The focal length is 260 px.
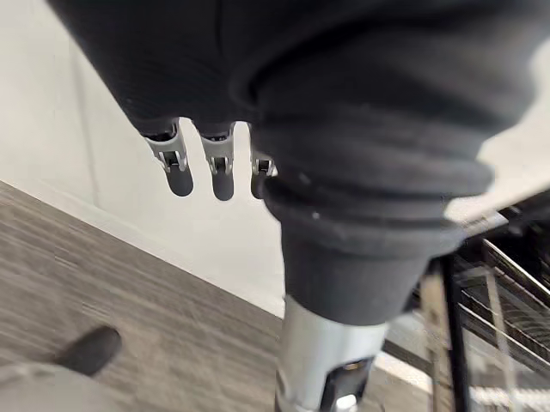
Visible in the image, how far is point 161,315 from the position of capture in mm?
614

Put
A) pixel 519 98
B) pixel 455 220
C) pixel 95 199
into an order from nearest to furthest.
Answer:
pixel 519 98 < pixel 455 220 < pixel 95 199

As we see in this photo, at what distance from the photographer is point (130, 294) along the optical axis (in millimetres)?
600

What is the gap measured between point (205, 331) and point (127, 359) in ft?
0.550

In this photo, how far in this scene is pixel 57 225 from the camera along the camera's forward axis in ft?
1.916

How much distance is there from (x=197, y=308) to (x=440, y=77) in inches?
27.96

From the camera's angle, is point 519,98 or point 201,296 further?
point 201,296

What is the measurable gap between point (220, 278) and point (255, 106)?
66.1 centimetres

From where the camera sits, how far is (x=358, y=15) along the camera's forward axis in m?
0.040

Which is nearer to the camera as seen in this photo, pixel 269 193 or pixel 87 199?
pixel 269 193

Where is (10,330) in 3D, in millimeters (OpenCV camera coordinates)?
(-518, 222, 487)

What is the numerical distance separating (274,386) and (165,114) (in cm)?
75.9

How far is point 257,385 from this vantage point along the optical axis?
65.5cm

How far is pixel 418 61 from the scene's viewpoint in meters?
0.042

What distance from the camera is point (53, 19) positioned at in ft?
0.666

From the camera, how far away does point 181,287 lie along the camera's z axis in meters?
0.660

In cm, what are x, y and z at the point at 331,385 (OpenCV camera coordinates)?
(1.4, 4.9, 7.5)

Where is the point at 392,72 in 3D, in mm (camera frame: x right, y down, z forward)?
(18, -24, 44)

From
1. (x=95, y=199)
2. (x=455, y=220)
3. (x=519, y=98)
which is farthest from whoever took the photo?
(x=95, y=199)

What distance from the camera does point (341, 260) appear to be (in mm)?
61

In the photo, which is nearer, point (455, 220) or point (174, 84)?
point (174, 84)

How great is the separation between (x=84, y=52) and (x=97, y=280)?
65.7cm

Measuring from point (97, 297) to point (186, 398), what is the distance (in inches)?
11.66
